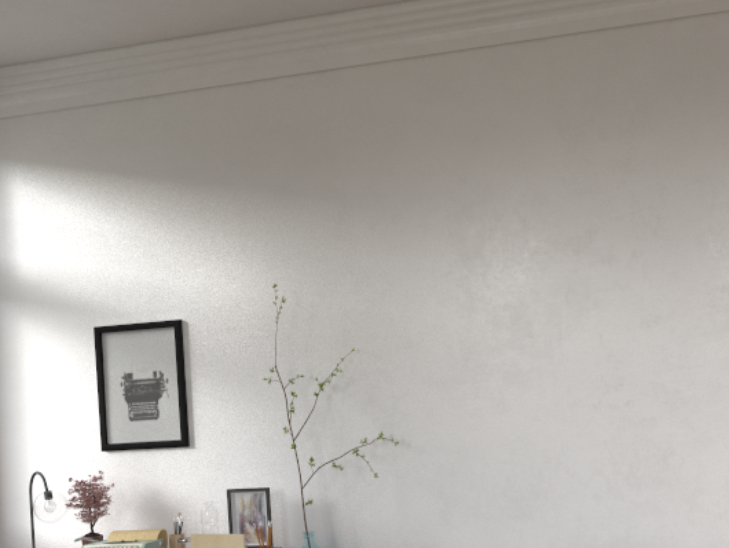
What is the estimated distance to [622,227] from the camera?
6929 mm

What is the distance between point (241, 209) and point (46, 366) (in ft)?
5.74

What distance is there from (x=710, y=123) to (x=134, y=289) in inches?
150

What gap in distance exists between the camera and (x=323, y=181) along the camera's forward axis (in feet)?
25.1

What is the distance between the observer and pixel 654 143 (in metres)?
6.89

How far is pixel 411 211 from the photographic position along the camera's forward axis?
7430 mm

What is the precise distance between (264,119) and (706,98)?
274cm

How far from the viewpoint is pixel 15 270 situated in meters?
8.49

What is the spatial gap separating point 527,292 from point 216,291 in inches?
80.4

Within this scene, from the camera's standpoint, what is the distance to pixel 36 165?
847 cm

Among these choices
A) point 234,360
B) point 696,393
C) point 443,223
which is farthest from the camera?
point 234,360

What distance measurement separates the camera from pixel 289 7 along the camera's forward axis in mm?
7564

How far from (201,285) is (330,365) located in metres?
1.03

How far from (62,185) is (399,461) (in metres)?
2.97

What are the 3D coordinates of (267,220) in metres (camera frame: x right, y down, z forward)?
(-0.60, -0.33, 7.79)

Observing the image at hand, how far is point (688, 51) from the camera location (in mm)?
6853

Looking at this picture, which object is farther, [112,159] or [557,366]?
[112,159]

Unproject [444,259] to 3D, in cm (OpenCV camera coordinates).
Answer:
(48, -9, 733)

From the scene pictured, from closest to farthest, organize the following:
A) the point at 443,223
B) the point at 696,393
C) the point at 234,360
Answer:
the point at 696,393 → the point at 443,223 → the point at 234,360

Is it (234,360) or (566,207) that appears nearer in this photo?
(566,207)

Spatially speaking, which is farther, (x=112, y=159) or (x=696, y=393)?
(x=112, y=159)

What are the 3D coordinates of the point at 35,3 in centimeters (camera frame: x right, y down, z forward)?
(-186, -153, 733)

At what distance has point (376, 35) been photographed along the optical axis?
7562mm
